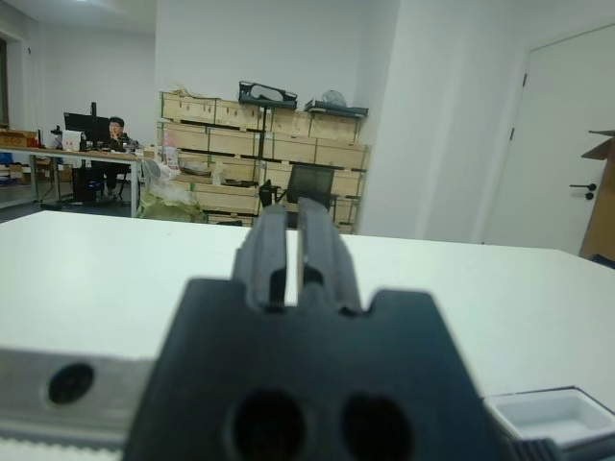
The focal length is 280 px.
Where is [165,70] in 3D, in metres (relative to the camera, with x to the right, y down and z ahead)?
(-1.323, -1.713, 2.999)

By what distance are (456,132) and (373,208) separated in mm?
988

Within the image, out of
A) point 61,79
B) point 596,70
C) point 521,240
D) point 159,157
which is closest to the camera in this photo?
point 596,70

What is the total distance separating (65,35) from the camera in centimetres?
359.5

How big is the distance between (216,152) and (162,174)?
669 mm

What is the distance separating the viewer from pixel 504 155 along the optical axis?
246.6 cm

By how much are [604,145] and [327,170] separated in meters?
1.747

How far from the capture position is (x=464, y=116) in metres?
2.507

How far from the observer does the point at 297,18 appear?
2.994 m

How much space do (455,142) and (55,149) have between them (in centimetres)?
384.8

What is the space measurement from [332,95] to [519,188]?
1844mm

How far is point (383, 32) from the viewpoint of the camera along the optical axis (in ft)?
8.405

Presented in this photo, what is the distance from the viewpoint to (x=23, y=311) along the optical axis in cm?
29.0

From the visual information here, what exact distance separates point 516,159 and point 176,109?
305.8 centimetres

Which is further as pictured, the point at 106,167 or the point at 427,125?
the point at 106,167

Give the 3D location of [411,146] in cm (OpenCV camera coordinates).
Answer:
(109.8, -77.6, 257.1)

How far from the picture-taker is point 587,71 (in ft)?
5.789

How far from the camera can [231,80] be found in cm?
306.9

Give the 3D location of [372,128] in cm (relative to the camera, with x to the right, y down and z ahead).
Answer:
(76.8, -97.6, 266.4)

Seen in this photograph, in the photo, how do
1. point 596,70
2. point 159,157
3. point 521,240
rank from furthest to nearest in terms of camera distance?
point 159,157 > point 521,240 > point 596,70

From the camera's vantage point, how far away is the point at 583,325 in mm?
378

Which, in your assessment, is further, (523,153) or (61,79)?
(61,79)

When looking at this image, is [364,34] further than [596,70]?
Yes
